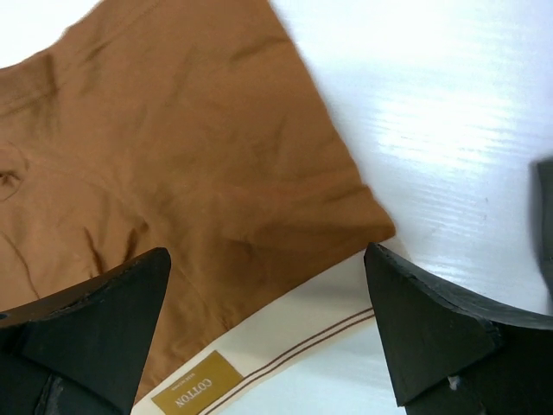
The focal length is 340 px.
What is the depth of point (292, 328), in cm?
17.9
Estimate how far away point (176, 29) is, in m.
0.159
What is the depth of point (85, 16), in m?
0.166
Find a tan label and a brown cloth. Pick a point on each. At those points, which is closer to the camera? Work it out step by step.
Tan label: pixel (213, 376), depth ≈ 19.4 cm
Brown cloth: pixel (171, 127), depth ≈ 16.9 cm
Comparison: 16.9 < 19.4
Closer to the camera: brown cloth
